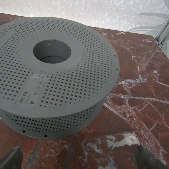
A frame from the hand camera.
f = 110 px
### Is the grey spool seen at (8, 63) sitting left or right of the fingertips?
Left.

### Along the viewing direction, how far away is the grey spool seen at (8, 63)?
0.140 m.

### Along the hand's up/down axis, how far is the grey spool seen at (8, 63) from the gripper's pointing line?
0.048 m up.

